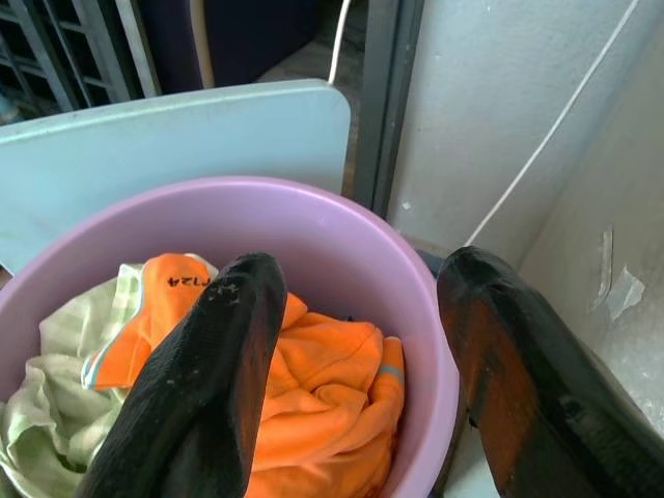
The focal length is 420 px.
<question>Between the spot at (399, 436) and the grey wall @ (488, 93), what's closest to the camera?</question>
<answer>The spot at (399, 436)</answer>
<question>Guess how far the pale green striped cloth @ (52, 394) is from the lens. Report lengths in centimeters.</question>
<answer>26.8 cm</answer>
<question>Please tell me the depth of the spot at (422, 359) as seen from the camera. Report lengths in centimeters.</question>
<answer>30.1 cm</answer>
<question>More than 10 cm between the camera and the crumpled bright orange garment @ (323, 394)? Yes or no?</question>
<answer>Yes</answer>
